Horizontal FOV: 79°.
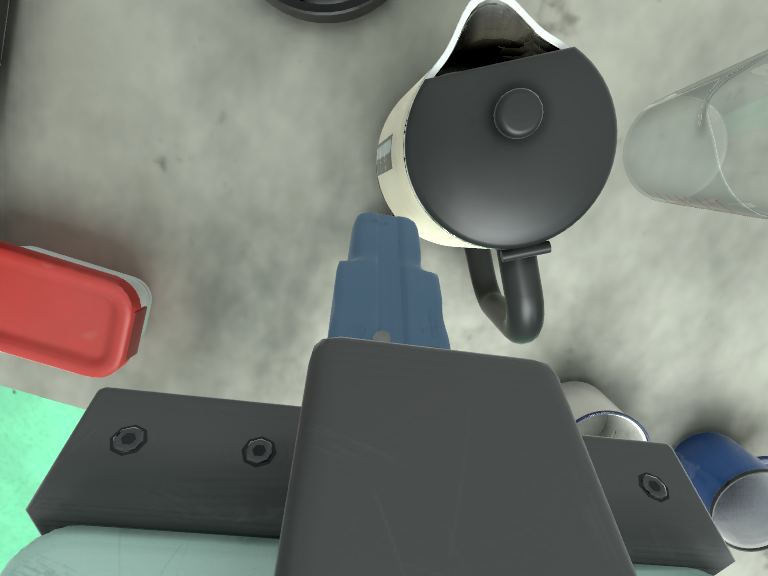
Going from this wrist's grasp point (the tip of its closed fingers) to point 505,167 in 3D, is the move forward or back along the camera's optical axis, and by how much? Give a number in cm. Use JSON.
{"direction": "forward", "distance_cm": 9.5}

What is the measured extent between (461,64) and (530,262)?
0.584ft

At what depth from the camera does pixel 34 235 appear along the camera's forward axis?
1.542ft

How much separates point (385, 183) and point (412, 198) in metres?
0.102

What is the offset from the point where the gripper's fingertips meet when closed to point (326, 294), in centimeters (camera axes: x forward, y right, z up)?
(32.4, -5.8, -2.0)

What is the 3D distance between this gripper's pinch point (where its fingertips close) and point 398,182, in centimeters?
16.2

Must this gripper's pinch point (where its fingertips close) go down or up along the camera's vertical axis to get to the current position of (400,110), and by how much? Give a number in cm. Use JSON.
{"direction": "up", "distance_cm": 10.6}

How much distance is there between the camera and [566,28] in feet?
1.405

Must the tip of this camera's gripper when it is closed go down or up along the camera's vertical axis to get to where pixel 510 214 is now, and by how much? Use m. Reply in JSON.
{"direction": "up", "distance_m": 0.028}

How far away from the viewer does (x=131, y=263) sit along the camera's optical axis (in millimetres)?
476

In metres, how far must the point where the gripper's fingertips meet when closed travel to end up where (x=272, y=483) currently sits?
0.104

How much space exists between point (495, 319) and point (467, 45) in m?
0.186

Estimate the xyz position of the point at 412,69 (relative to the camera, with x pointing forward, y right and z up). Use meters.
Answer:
(0.436, 0.027, 0.206)

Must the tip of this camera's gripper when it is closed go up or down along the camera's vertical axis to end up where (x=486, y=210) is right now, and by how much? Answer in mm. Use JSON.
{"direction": "up", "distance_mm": 30}

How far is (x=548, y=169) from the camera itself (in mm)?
254

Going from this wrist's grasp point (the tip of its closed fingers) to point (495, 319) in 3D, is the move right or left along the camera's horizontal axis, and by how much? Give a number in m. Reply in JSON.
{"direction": "right", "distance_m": 0.085}

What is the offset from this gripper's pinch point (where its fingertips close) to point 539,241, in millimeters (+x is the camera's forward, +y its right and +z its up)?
(110, 91, 14)

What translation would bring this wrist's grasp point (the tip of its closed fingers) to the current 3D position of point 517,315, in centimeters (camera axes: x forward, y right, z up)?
(13.3, 8.5, -3.0)

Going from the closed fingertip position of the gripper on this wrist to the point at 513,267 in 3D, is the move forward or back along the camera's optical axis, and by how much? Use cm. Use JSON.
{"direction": "forward", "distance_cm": 12.7}

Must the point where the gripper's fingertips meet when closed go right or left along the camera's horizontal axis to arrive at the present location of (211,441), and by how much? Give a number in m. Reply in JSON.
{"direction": "left", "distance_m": 0.023}
